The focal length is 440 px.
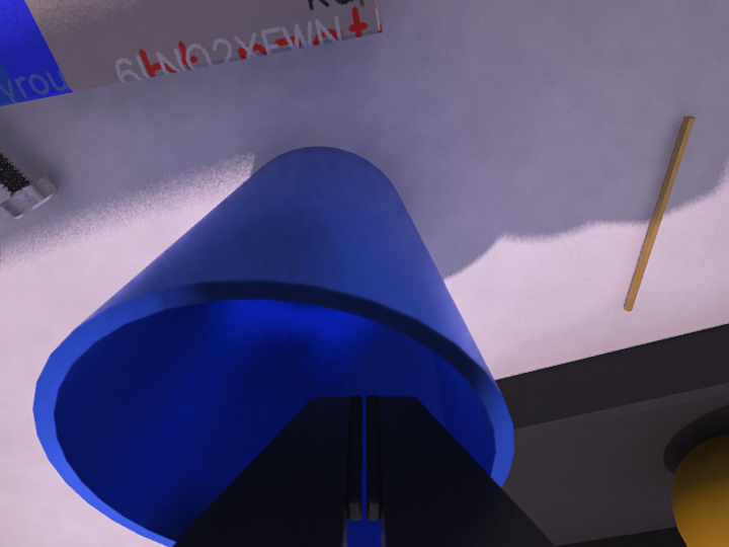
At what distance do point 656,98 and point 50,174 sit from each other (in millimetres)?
182

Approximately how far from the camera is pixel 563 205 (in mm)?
142

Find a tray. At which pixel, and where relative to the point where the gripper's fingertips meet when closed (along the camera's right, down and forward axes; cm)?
[621,455], offset (12.5, 6.1, 12.3)

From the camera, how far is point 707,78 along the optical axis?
0.121 metres

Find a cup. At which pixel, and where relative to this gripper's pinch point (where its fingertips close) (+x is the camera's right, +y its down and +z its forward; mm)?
(261, 359), offset (-31, -1, 41)

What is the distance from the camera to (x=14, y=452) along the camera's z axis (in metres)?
0.220

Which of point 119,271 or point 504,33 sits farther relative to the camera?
point 119,271

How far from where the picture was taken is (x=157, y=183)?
0.457 feet

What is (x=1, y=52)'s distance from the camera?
0.093 metres

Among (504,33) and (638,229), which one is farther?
(638,229)

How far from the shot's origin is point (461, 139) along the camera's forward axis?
13.1 centimetres

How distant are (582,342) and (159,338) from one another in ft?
0.508

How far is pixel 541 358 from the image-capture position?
0.181 metres

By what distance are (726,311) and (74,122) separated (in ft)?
0.764

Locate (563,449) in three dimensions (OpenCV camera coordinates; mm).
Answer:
(95, 84, 211)

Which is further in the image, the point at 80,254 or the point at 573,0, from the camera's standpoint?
the point at 80,254

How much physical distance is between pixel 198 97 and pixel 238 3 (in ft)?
0.140

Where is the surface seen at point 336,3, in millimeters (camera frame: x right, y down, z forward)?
(-6, -54, 88)

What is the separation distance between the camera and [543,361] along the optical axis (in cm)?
18.2
